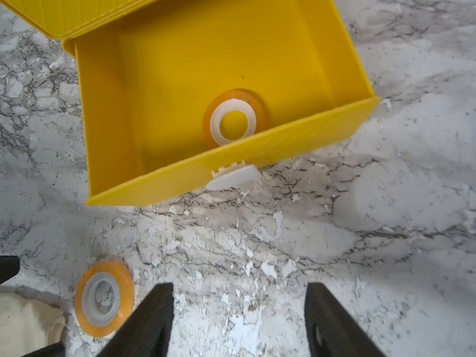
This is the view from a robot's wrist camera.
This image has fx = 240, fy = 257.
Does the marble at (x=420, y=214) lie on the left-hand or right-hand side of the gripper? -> Right.
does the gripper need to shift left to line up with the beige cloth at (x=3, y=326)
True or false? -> True.
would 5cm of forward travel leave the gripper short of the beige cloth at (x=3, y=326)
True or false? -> True.
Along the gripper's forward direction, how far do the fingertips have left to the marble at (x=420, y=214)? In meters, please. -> 0.068m.
